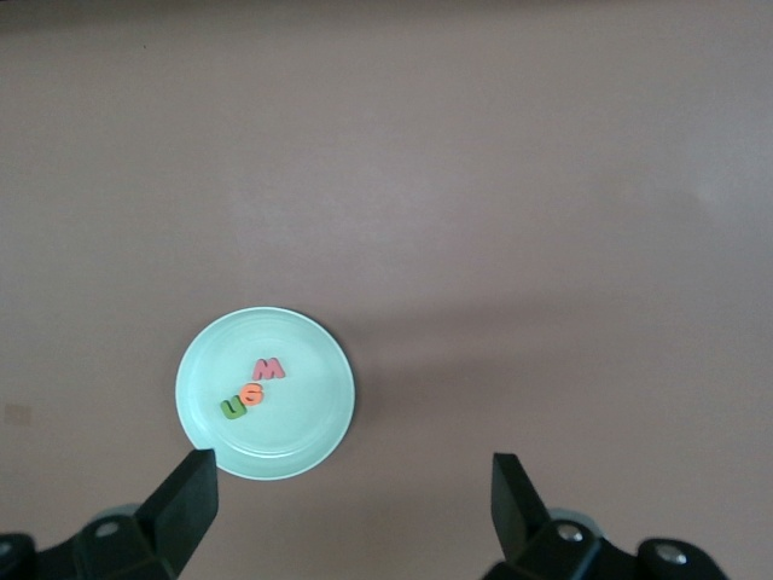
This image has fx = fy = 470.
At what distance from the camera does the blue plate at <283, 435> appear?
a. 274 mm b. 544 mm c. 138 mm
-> b. 544 mm
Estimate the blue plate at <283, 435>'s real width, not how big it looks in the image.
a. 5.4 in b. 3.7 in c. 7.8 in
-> c. 7.8 in
